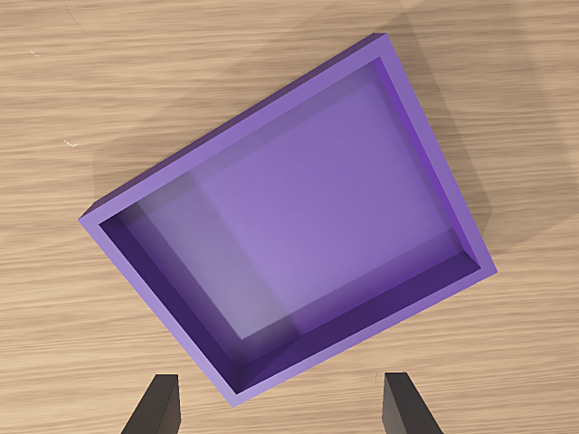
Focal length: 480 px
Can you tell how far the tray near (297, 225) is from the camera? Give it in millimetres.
220 mm
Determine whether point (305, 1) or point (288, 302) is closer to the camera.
point (305, 1)
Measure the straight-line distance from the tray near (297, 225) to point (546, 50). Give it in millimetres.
130 mm
